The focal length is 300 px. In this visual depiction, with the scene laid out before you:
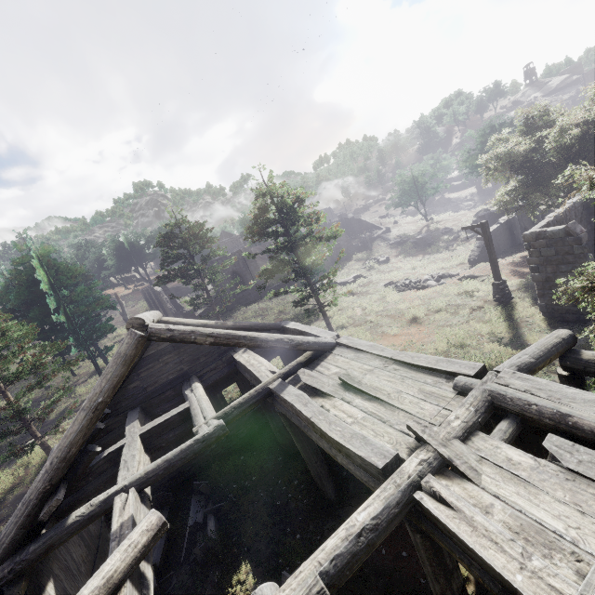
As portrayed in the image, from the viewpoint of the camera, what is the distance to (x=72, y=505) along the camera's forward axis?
7848mm

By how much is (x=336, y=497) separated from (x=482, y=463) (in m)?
6.83

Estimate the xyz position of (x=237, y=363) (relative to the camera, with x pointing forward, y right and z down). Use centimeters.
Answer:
(1134, -229, 250)

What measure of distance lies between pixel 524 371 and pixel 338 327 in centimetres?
1563

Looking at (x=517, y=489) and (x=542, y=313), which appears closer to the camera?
(x=517, y=489)

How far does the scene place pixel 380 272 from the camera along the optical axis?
1364 inches

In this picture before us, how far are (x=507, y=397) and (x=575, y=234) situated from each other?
11.8 meters

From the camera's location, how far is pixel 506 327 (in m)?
14.5

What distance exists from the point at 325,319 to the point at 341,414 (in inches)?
543

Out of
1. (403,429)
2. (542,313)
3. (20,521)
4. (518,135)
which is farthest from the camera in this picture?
(518,135)

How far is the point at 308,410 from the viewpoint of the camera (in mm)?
6402

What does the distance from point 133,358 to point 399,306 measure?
1773 centimetres

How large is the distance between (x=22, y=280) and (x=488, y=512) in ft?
91.9

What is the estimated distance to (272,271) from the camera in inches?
750

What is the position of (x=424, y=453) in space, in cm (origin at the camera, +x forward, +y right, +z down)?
(432, 184, 226)

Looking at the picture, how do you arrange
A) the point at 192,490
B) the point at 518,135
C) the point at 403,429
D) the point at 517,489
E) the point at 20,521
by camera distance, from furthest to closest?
1. the point at 518,135
2. the point at 192,490
3. the point at 20,521
4. the point at 403,429
5. the point at 517,489

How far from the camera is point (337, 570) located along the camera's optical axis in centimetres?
348

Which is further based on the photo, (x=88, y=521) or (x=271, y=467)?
(x=271, y=467)

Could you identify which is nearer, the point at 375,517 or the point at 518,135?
the point at 375,517

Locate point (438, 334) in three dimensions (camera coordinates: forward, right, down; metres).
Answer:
(15.25, 7.22, 1.88)

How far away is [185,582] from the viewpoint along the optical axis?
331 inches

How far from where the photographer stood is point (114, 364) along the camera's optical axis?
21.2 ft

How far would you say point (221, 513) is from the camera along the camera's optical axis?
1022cm
